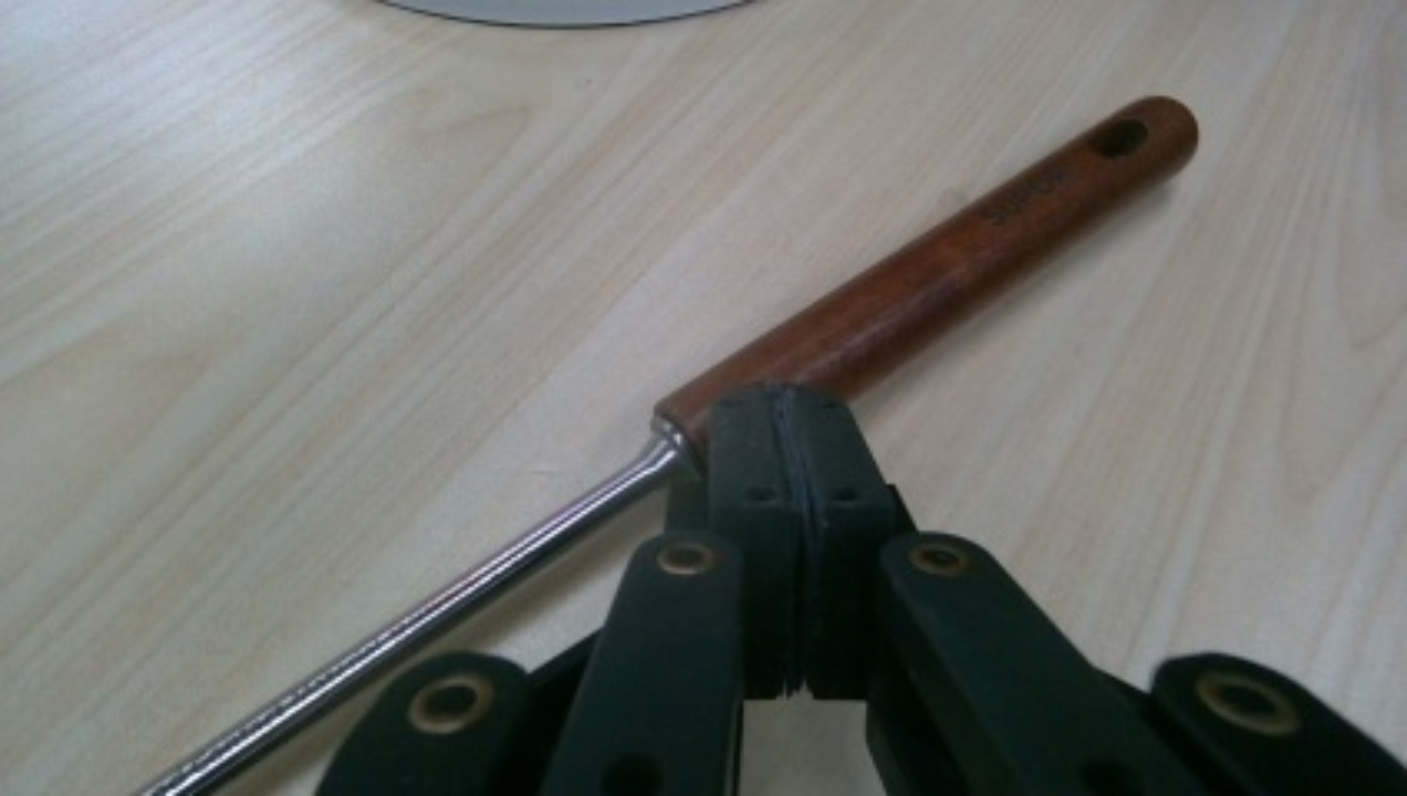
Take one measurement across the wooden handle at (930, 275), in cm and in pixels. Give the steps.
True size ≈ 1.7 cm
Edge pixels: (909, 242), (959, 320)
Size in the image = √((959 − 909)² + (320 − 242)²) = 93 px
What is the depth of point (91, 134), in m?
0.150
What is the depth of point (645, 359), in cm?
13.3
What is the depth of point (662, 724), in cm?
5.1
